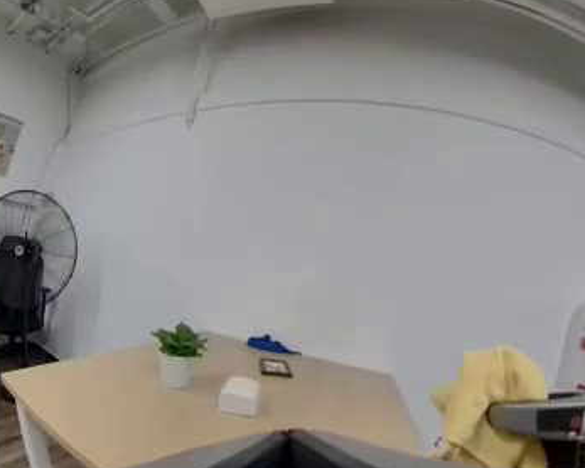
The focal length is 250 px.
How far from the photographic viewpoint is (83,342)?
4.983 feet

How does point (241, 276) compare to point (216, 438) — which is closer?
point (216, 438)

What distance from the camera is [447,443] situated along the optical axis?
0.160 meters

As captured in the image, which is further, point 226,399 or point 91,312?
point 91,312

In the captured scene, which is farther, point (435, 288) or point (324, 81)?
point (324, 81)

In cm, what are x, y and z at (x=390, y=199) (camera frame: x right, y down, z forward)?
(46.0, -17.6, 121.1)

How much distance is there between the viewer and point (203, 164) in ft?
5.059

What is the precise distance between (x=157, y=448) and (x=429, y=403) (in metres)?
1.151

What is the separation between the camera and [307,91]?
149.1 centimetres

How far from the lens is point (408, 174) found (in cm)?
122.2

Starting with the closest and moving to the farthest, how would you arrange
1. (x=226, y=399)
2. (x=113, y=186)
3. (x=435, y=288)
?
(x=226, y=399)
(x=435, y=288)
(x=113, y=186)

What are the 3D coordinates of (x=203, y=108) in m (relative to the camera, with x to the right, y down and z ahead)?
(-0.576, -0.868, 1.671)

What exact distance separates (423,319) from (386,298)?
7.62 inches

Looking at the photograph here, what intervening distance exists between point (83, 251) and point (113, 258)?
420mm

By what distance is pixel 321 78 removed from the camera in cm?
149.8

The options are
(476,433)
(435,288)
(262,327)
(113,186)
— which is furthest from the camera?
(113,186)

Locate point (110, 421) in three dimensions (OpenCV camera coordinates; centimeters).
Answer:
(-35.7, 33.7, 32.6)

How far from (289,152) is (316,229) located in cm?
46.4

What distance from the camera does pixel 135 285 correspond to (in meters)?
1.472

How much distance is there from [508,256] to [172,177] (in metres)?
1.898

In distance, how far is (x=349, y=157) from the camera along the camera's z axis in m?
1.316

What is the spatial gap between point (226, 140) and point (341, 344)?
4.335 feet

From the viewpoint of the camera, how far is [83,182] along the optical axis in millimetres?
1882
